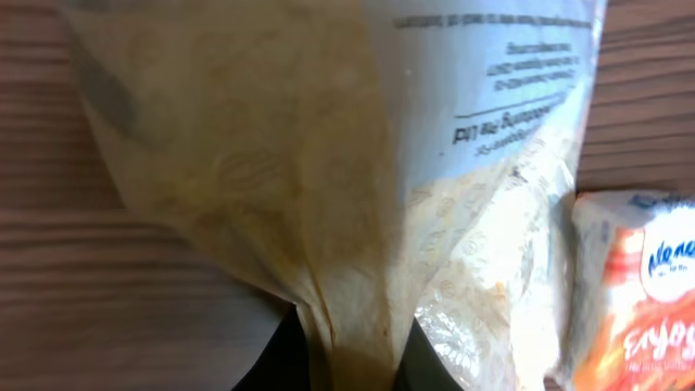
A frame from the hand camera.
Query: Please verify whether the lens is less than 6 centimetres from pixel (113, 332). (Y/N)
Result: N
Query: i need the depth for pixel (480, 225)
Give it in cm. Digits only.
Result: 12.6
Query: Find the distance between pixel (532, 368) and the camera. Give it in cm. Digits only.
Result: 13.3
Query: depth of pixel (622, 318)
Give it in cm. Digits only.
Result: 12.9
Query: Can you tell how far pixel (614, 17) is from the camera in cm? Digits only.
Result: 11.5
